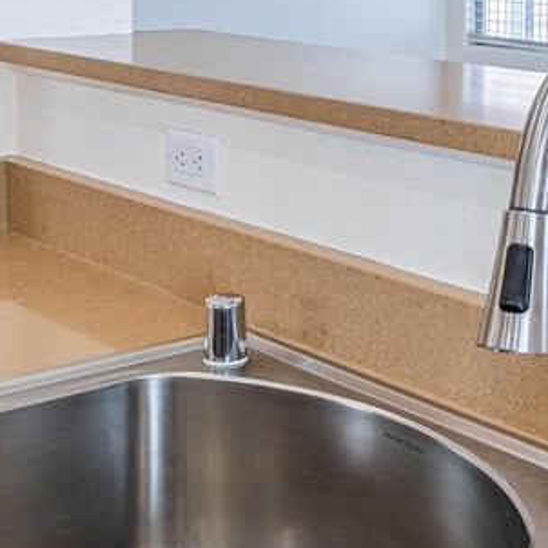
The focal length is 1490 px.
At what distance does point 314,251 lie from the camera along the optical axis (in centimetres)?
139

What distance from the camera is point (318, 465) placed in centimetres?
126

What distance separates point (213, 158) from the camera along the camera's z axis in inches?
60.4

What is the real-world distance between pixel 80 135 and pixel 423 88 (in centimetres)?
52

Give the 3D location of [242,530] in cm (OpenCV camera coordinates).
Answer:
(-3, 23, 132)

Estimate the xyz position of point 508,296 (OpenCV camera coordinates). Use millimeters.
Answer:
(126, 12, 795)

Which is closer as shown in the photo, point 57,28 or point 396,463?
point 396,463

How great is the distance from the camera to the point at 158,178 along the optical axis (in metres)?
1.64

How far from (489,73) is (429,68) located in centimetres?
8

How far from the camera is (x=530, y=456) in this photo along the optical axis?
110 centimetres

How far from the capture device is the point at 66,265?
1730 millimetres

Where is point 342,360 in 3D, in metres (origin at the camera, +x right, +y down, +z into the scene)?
(0.06, 0.08, 1.35)

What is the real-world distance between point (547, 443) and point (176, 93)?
2.01 ft

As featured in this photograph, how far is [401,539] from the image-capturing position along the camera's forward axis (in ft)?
3.91

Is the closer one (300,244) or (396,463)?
(396,463)

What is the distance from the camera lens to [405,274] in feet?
4.24

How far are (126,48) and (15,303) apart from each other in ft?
1.28

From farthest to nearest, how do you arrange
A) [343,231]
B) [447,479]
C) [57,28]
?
[57,28], [343,231], [447,479]

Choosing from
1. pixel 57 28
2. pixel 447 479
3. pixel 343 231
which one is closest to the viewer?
pixel 447 479

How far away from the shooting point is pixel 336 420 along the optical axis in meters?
1.25

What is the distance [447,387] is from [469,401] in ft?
0.10

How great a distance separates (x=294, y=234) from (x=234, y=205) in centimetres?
11

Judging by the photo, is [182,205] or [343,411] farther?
[182,205]
